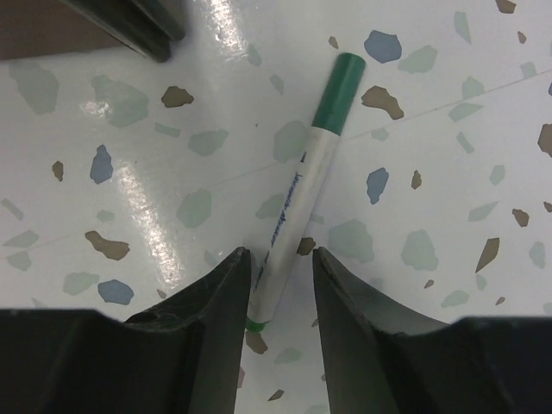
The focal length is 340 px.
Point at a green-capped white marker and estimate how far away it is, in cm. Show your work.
Location: (306, 185)
Edges: (254, 331), (355, 55)
Size in the image = sqrt((355 - 254)**2 + (331 - 55)**2) = 294 px
Actual size ~ 12.6 cm
Distance = focal length * actual size / size in the image = 340 * 12.6 / 294 = 14.6 cm
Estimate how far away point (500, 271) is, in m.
0.162
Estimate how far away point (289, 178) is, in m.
0.147
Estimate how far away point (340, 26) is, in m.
0.135
